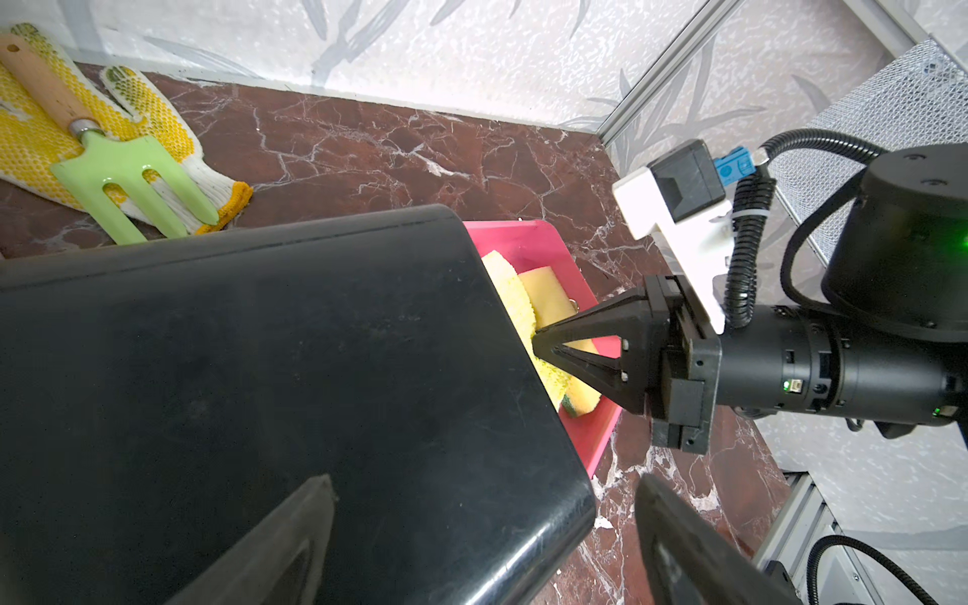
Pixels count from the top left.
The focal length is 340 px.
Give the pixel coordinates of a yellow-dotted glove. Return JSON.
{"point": [157, 120]}

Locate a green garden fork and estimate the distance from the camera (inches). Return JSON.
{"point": [126, 178], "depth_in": 10.7}

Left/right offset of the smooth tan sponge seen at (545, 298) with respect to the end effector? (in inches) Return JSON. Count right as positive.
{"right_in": 2.2}

